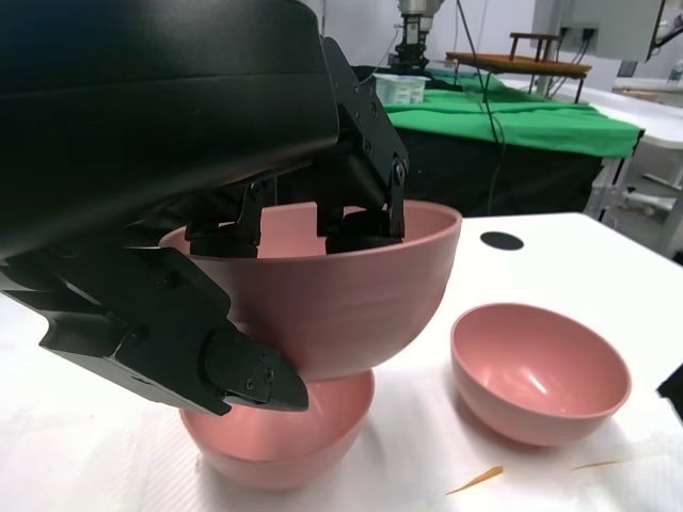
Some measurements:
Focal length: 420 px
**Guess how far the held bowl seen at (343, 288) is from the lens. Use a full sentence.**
In this image, the depth of the held bowl seen at (343, 288) is roughly 0.127 m.

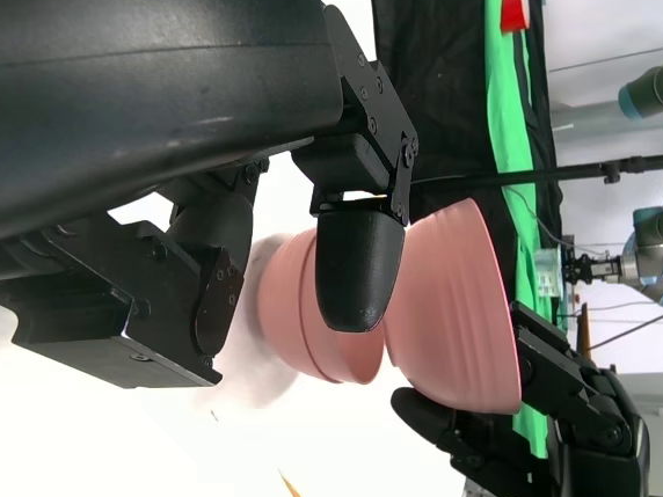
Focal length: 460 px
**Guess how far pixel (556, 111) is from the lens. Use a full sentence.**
In this image, the depth of pixel (556, 111) is roughly 2.114 m.

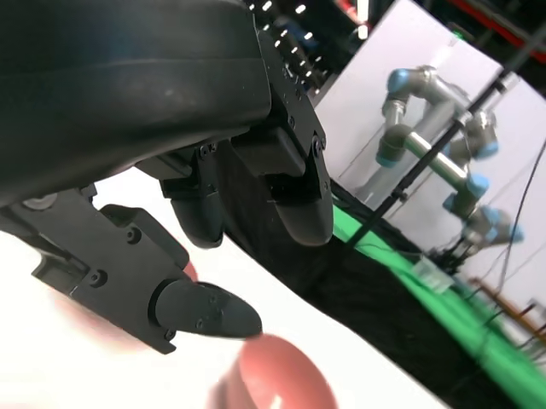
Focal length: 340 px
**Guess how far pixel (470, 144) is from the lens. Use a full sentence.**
In this image, the depth of pixel (470, 144) is roughly 1.713 m.

